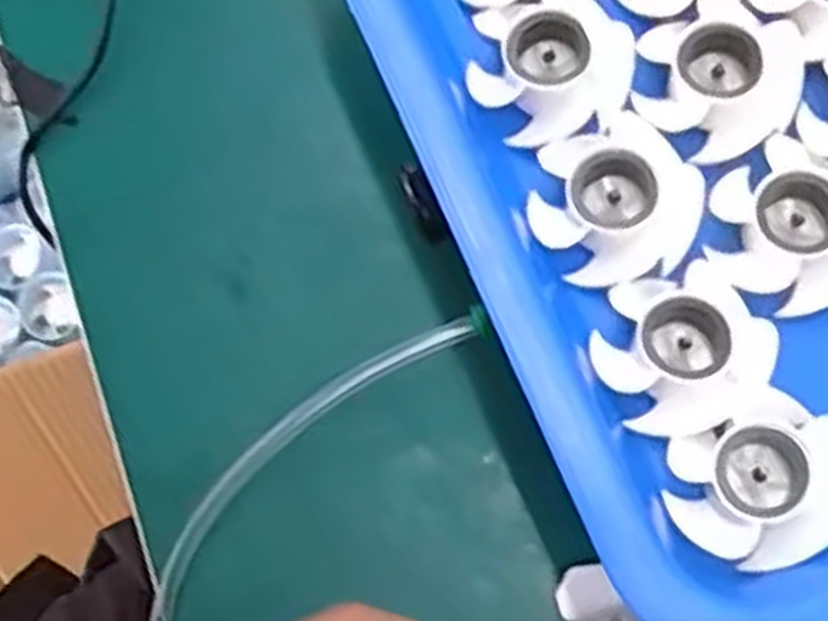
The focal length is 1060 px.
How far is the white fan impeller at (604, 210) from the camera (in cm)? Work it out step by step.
Endpoints: (527, 198), (705, 196)
Real span ≈ 4.7 cm
Span in the image = √((705 - 527)² + (198 - 196)²) = 178 px
Depth = focal length × real span / span in the image = 1060 × 4.7 / 178 = 28.0 cm
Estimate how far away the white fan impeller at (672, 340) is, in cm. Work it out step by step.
Endpoints: (588, 350), (778, 350)
Real span ≈ 4.8 cm
Span in the image = 778 - 588 = 190 px
Depth = focal length × real span / span in the image = 1060 × 4.8 / 190 = 26.8 cm
